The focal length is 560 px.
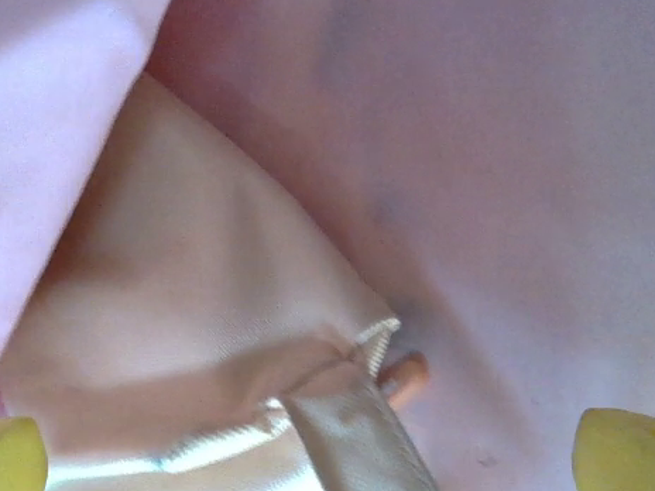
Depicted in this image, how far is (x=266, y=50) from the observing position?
0.174 meters

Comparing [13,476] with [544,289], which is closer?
[13,476]

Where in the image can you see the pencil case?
(196,304)

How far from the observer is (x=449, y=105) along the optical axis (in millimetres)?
137

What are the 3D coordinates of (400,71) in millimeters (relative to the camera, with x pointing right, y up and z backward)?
(19, 45, -145)

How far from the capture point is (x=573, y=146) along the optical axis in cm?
12.1

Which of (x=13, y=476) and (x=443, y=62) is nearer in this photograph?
(x=13, y=476)

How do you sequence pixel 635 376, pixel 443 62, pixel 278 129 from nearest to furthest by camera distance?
pixel 635 376 → pixel 443 62 → pixel 278 129

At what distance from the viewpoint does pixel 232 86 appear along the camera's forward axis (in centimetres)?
18.3

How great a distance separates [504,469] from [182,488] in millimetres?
81

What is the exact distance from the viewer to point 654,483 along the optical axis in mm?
76

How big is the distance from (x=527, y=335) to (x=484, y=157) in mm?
42

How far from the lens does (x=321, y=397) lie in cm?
13.0

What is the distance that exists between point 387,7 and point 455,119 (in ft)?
0.124

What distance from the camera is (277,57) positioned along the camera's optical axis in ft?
0.563

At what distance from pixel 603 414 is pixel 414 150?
3.04 inches

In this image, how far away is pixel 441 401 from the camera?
0.469 ft

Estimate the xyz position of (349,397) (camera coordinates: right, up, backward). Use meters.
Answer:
(0.005, -0.035, -0.130)
